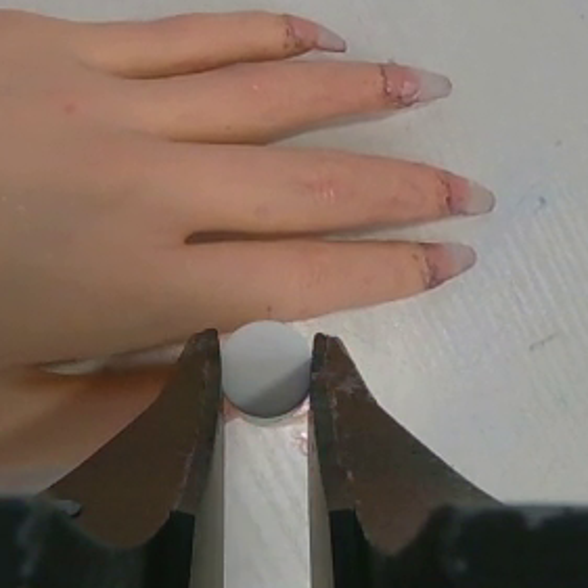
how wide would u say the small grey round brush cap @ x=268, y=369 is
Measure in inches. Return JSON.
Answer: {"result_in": 0.5}
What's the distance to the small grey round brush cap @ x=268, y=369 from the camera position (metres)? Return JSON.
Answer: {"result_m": 0.129}
